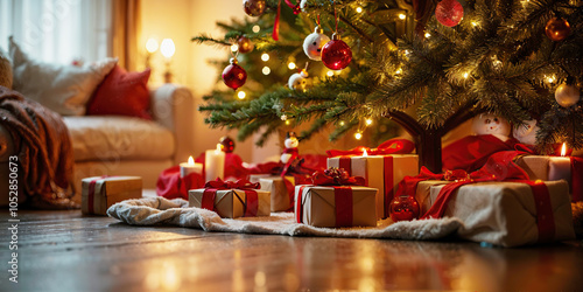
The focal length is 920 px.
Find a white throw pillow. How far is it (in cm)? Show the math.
Pixel: (57, 81)
Edges: (14, 74), (96, 88)
Apparent size = √((96 - 14)² + (88 - 74)²) = 83 px
Actual size ≈ 42.0 cm
Distance = focal length × actual size / apparent size = 920 × 42.0 / 83 = 465.5 cm
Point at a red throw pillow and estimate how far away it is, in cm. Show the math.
Pixel: (123, 95)
Edges: (88, 105), (147, 88)
Apparent size = √((147 - 88)² + (105 - 88)²) = 61 px
Actual size ≈ 32.7 cm
Distance = focal length × actual size / apparent size = 920 × 32.7 / 61 = 493.2 cm
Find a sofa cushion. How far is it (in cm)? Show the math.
Pixel: (119, 139)
Edges: (70, 134), (174, 144)
Apparent size = √((174 - 70)² + (144 - 134)²) = 104 px
Actual size ≈ 51.6 cm
Distance = focal length × actual size / apparent size = 920 × 51.6 / 104 = 456.5 cm
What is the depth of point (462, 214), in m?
2.879
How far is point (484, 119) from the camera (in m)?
3.387
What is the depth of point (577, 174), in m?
3.081
